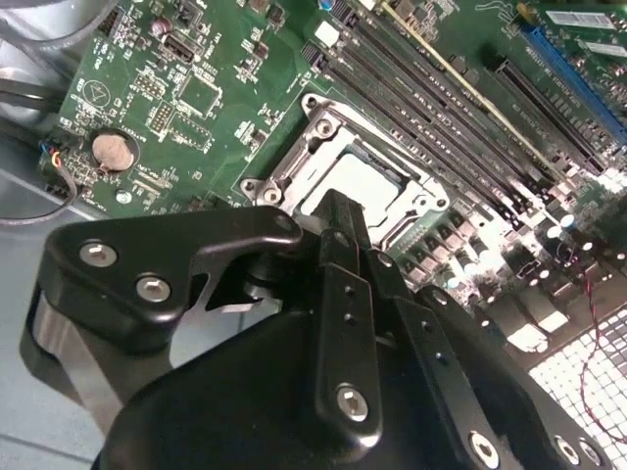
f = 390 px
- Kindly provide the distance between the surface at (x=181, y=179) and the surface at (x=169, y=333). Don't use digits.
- Six inches
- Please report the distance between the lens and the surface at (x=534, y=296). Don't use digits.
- Ten inches
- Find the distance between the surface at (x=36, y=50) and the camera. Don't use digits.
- Seven inches
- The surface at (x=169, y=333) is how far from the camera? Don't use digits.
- Three inches
